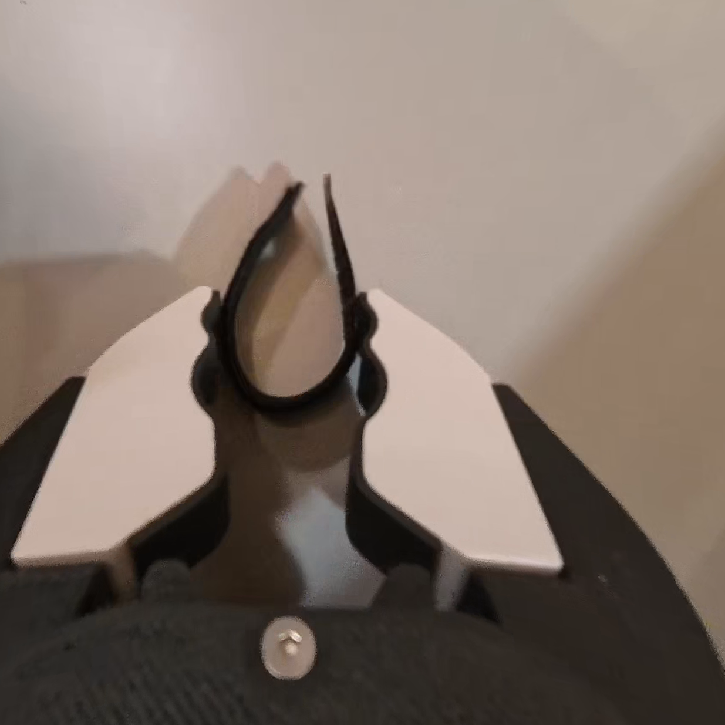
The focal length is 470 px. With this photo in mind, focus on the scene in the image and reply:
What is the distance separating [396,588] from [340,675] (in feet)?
0.045

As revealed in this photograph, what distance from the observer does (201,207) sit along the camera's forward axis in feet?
0.477

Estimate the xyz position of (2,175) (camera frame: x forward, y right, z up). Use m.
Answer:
(0.135, -0.120, 0.062)

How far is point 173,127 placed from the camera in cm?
14.7

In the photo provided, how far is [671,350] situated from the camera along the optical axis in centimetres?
16.5

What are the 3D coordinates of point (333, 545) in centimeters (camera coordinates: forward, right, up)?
(14.2, -1.0, -5.2)

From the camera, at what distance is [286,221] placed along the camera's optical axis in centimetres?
15.0

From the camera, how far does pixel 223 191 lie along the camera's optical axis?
147 mm

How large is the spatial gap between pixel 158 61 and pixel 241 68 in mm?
29

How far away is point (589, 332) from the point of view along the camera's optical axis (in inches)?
6.36

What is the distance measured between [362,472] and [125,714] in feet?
0.140

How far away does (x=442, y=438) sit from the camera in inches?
3.40

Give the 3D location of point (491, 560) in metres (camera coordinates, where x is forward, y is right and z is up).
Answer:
(0.070, 0.016, -0.026)

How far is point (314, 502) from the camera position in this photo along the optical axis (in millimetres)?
142

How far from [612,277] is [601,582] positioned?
0.121m

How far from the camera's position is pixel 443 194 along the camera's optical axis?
0.159 metres
